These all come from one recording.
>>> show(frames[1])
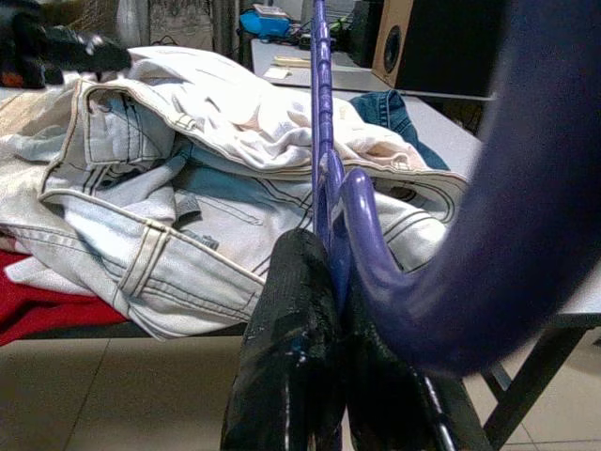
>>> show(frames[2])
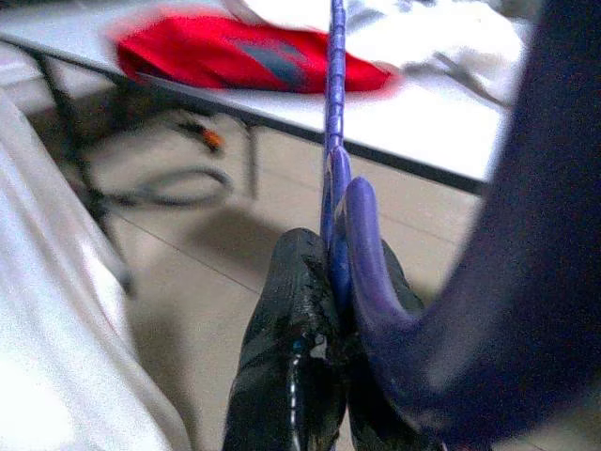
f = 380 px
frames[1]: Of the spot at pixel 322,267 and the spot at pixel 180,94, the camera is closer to the spot at pixel 322,267.
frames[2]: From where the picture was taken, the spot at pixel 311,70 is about four hundred nine millimetres away.
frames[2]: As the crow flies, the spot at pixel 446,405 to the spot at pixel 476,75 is four hundred ninety-three millimetres.
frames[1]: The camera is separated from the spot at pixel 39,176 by two hundred seventy-nine millimetres.
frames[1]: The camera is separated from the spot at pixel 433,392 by sixty-one millimetres.
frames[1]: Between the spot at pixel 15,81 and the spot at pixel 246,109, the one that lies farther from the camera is the spot at pixel 246,109.
